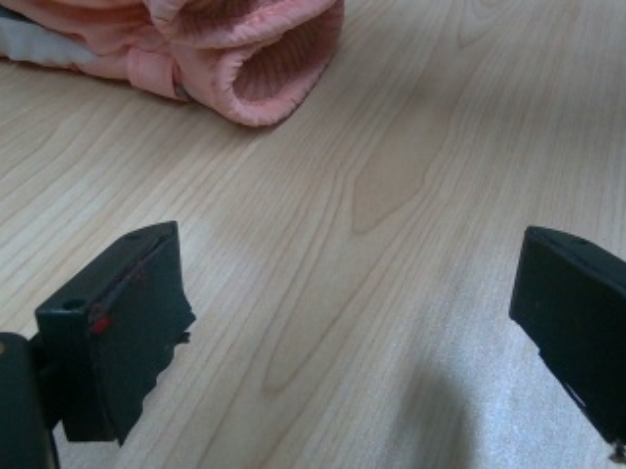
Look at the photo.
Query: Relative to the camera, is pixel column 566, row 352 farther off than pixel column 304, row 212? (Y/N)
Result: N.
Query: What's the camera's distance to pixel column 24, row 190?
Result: 15.2 centimeters.
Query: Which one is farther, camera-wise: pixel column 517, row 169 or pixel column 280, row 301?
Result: Pixel column 517, row 169.
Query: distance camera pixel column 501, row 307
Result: 12.8 centimeters.
